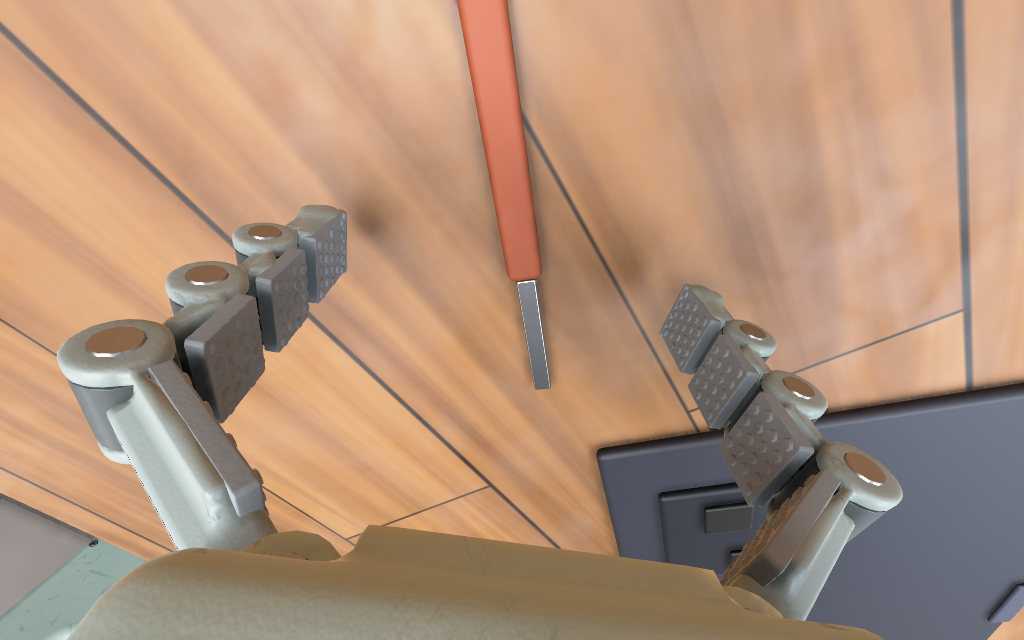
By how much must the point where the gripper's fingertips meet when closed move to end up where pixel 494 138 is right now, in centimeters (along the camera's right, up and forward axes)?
(-0.7, 4.3, -1.2)

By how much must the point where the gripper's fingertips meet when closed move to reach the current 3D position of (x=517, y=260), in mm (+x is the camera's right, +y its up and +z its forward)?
(1, 7, 12)

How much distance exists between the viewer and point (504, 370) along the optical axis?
201mm

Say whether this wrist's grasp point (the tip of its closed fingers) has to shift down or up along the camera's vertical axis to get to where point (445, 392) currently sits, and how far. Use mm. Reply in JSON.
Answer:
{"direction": "down", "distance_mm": 51}

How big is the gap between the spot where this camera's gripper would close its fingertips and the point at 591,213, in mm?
38

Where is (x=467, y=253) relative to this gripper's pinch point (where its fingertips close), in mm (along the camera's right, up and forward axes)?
(-19, 11, 18)

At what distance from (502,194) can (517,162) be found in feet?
0.04

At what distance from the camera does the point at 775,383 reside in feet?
0.35

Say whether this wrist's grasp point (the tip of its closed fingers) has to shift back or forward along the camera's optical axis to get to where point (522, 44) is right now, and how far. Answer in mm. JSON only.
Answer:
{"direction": "back", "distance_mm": 22}

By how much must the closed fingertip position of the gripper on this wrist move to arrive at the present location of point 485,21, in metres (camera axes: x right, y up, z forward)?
(-0.009, 0.069, -0.030)

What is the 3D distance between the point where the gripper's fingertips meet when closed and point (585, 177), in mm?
42

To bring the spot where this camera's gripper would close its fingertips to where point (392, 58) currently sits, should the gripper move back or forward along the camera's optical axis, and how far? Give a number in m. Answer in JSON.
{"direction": "back", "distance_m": 0.019}

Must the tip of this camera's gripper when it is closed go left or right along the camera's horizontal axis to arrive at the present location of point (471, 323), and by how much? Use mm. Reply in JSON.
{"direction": "left", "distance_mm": 19}

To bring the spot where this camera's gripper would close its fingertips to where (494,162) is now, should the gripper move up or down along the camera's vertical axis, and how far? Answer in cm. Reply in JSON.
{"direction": "up", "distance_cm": 3.7}

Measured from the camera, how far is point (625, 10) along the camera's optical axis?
0.12m

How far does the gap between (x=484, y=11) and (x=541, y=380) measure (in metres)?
0.14

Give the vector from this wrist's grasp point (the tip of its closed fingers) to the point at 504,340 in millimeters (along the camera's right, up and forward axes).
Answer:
(-5, -25, 42)

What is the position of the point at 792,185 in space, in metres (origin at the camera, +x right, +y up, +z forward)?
(0.099, 0.048, 0.150)

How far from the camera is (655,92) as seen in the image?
13.4 centimetres
